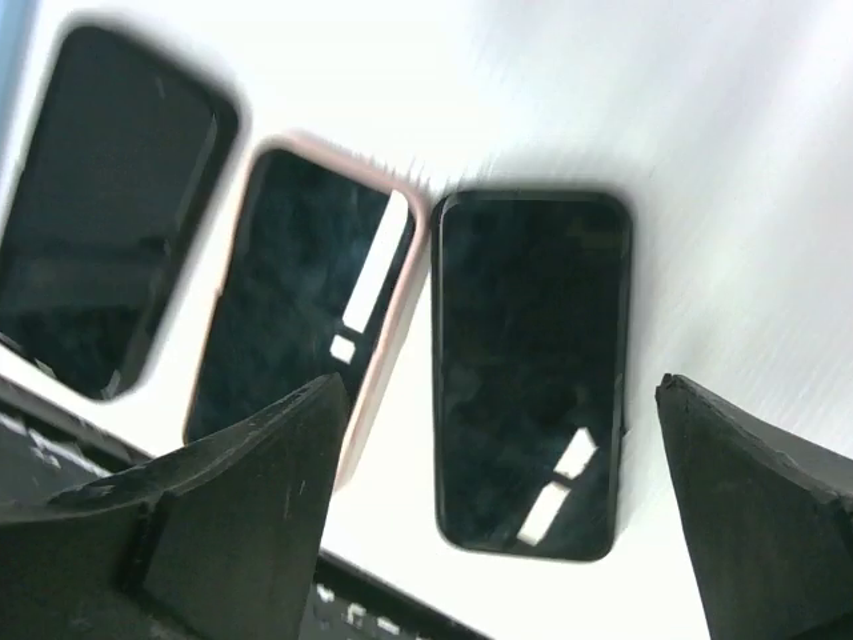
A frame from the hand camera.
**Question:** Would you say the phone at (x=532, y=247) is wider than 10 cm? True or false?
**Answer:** False

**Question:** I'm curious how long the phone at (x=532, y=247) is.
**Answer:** 15.1 cm

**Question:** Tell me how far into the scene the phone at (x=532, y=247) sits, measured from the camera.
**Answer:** 21.6 cm

